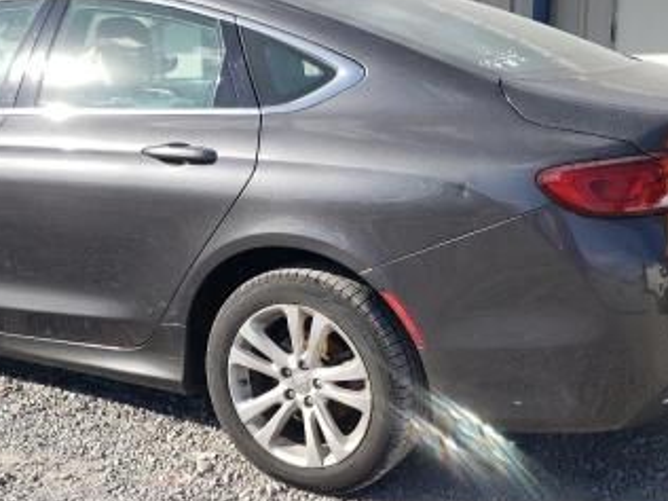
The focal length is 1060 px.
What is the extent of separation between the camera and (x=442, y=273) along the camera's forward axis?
9.64 feet

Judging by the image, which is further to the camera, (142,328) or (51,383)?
(51,383)

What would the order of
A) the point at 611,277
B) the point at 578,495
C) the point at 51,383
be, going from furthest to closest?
the point at 51,383 > the point at 578,495 > the point at 611,277

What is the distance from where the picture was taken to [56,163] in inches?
140

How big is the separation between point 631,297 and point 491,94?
0.68 meters

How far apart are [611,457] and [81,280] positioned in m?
1.85

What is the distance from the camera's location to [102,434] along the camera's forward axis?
3.71m

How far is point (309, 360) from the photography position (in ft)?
10.5

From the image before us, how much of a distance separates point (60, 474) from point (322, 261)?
1.11 meters

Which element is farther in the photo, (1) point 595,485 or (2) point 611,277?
(1) point 595,485

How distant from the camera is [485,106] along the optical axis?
2.96 m

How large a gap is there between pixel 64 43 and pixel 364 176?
52.4 inches

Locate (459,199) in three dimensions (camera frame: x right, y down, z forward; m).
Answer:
(0.34, -0.14, 2.90)

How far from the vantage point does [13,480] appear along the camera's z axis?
3.35m

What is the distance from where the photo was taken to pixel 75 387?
4.14 m

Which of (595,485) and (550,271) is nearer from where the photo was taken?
(550,271)

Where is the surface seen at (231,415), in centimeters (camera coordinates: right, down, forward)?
(-33, 52, 336)

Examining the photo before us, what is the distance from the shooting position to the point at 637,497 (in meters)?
3.25

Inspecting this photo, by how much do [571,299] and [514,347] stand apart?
8.4 inches

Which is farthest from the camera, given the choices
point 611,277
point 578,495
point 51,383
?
point 51,383

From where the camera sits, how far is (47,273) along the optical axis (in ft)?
11.9

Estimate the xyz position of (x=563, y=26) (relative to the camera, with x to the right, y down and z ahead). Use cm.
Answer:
(189, -184, 878)

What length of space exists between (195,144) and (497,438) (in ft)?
4.46
